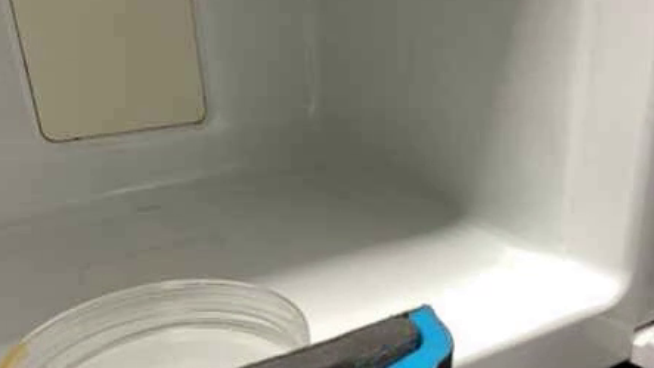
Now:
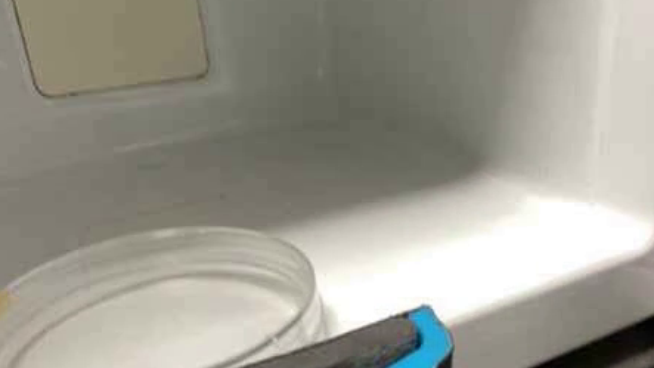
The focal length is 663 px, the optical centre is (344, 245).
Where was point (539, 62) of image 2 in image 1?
[516, 127]
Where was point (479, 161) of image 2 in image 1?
[460, 212]
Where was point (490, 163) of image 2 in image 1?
[471, 214]
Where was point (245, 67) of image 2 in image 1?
[241, 113]
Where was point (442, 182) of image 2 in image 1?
[427, 231]
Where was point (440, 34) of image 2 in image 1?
[426, 93]
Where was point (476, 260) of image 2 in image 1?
[457, 312]
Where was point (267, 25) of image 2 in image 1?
[263, 75]
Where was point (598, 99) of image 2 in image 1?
[569, 164]
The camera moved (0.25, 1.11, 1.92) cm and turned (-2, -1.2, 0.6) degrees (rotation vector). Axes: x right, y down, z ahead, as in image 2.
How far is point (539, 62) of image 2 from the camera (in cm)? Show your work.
Same point in image 1: (516, 127)
Lens distortion: small
With the camera's turn undone = (516, 127) rotated by (2, 1.2, -0.6) degrees = (531, 100)
Disparity in y = 100 - 62 = 38 px
Pixels from centre = 100 - 245 = -145 px
Depth = (focal length * move down - pixels from centre * move ahead) / disparity = (663 * 1.11 - (-145) * 1.92) / 38 = (735.93 - (-278.4)) / 38 = 1014.33 / 38 = 26.7 cm
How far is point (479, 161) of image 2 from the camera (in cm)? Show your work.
Same point in image 1: (460, 212)
Lens distortion: small
With the camera's turn undone = (460, 212) rotated by (2, 1.2, -0.6) degrees = (474, 187)
Disparity in y = 187 - 161 = 26 px
Pixels from centre = 187 - 245 = -58 px
Depth = (focal length * move down - pixels from centre * move ahead) / disparity = (663 * 1.11 - (-58) * 1.92) / 26 = (735.93 - (-111.36)) / 26 = 847.29 / 26 = 32.6 cm
